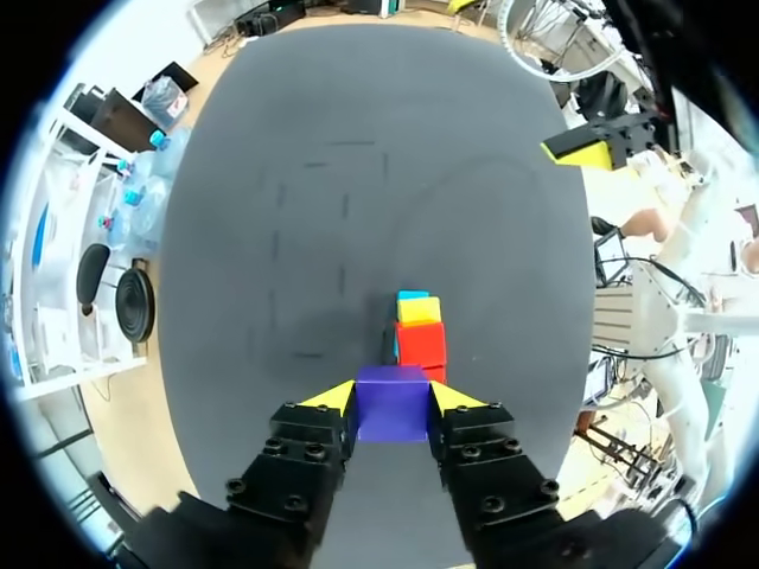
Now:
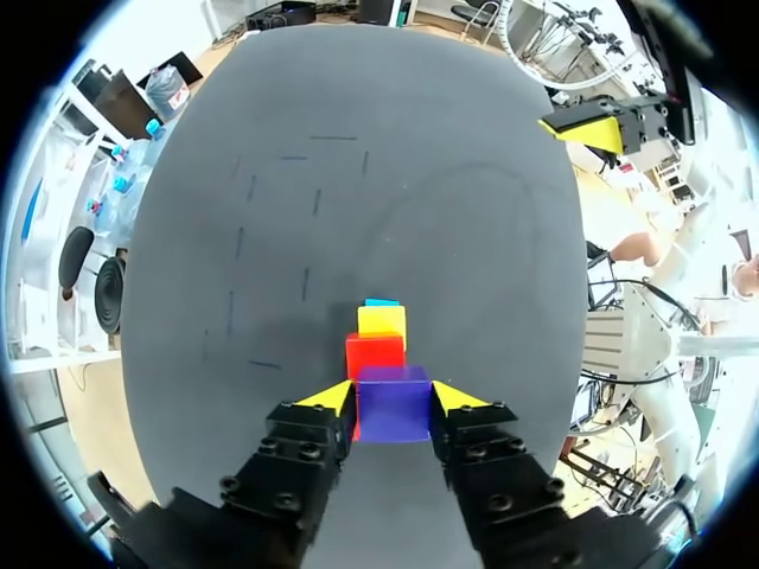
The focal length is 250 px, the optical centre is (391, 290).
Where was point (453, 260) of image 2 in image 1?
[472, 250]
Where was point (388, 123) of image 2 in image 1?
[402, 124]
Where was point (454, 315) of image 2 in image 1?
[476, 300]
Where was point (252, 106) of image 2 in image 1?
[266, 113]
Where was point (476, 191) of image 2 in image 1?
[489, 184]
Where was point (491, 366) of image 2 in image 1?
[511, 344]
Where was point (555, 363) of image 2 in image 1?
[568, 339]
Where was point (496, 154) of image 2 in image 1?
[505, 147]
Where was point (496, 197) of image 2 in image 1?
[507, 189]
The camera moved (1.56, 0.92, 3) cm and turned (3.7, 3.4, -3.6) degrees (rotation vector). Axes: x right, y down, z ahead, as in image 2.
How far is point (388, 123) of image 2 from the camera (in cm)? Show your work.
Same point in image 1: (402, 124)
Lens distortion: too large to triangulate
Depth by eye ≈ 27.1 cm
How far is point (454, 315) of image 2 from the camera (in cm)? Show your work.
Same point in image 1: (476, 300)
Lens distortion: small
Without the rotation = (476, 300) rotated by (-3.7, -3.4, 3.6) degrees = (459, 321)
Parallax in y = 321 - 315 = 6 px, too small to triangulate
Depth by eye ≈ 25.9 cm
